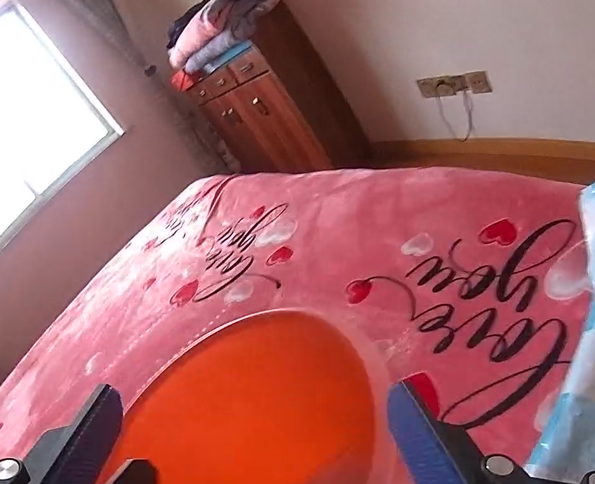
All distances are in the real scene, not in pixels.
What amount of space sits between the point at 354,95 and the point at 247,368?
1.86 meters

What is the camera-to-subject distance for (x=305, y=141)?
6.376 feet

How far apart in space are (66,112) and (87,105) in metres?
0.15

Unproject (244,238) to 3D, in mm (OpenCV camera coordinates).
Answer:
(-125, -9, 909)

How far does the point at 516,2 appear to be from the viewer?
3.162 feet

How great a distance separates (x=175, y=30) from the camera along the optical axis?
5.657 ft

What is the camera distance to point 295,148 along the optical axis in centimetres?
203.4

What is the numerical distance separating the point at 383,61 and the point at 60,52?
6.584ft

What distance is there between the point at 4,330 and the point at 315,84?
2417mm

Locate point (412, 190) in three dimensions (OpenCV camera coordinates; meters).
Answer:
(0.207, -0.095, 0.676)

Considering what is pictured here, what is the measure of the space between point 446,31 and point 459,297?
1244 mm

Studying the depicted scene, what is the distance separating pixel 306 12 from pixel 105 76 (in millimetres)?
1418

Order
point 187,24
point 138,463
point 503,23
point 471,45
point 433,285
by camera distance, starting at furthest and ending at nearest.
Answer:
1. point 187,24
2. point 471,45
3. point 503,23
4. point 433,285
5. point 138,463

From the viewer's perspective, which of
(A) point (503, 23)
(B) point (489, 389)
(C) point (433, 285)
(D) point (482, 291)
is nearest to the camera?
(B) point (489, 389)

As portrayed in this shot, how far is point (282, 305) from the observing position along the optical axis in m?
0.64

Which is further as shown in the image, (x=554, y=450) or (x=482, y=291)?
(x=482, y=291)

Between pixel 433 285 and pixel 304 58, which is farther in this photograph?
pixel 304 58

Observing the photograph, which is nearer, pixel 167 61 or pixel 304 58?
pixel 304 58

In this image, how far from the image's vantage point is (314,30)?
1693 millimetres

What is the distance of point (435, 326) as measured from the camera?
0.45 meters

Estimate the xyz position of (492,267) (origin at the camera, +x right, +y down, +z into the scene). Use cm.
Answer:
(25.5, 2.7, 46.1)

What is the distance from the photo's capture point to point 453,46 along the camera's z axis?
50.80 inches

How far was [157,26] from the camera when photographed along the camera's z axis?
225.5cm
